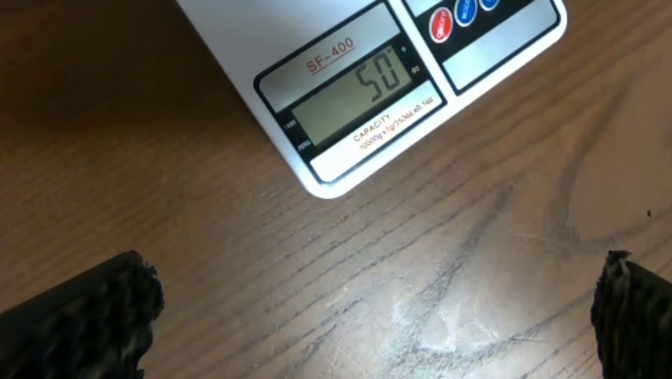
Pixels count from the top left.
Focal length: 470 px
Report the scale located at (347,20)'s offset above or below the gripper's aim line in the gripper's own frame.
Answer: Up by 2.4 cm.
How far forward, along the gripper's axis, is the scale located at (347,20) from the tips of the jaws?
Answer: 12.2 cm.
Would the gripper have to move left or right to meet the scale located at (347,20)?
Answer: Left.
